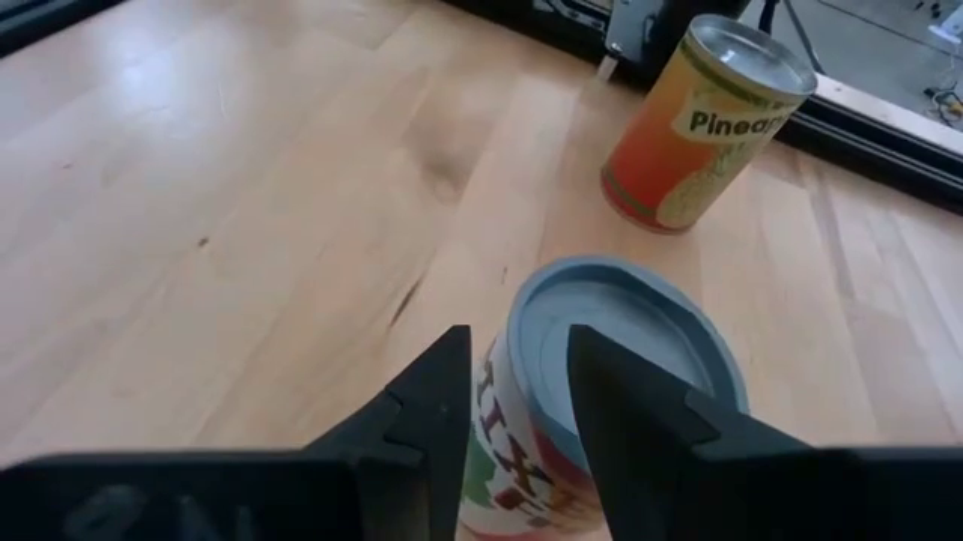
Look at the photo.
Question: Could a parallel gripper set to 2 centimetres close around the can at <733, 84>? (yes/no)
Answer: No

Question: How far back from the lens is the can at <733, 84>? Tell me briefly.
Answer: The depth of the can at <733, 84> is 22.0 centimetres.

